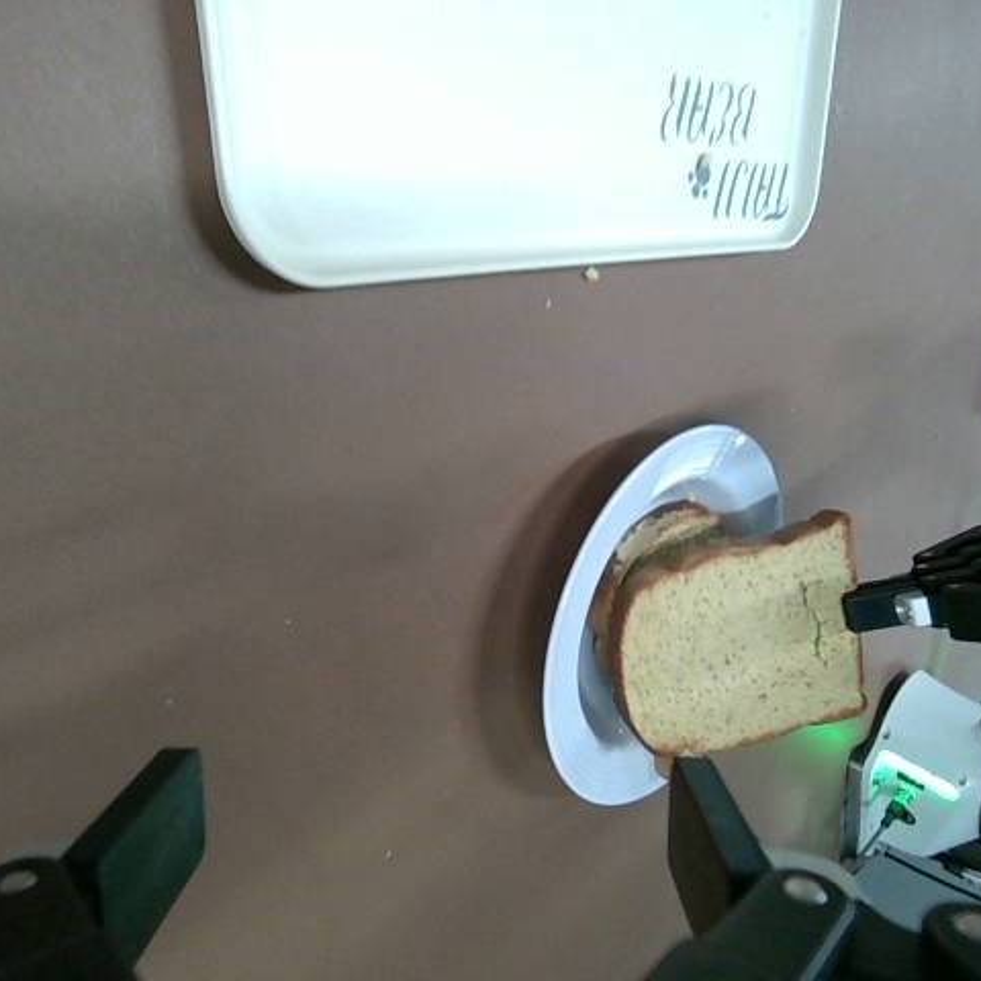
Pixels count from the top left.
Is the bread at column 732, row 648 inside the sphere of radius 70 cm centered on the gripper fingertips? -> Yep
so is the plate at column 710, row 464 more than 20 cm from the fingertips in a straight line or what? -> Yep
